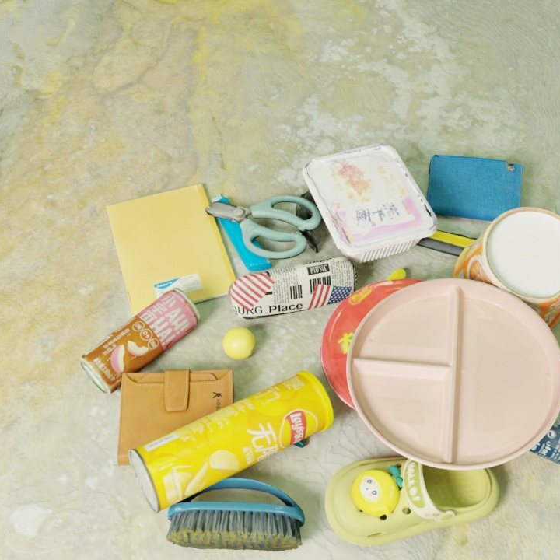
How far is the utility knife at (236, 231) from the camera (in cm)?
100.1
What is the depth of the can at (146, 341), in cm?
87.2
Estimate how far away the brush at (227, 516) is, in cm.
74.7
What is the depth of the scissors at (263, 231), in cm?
97.4
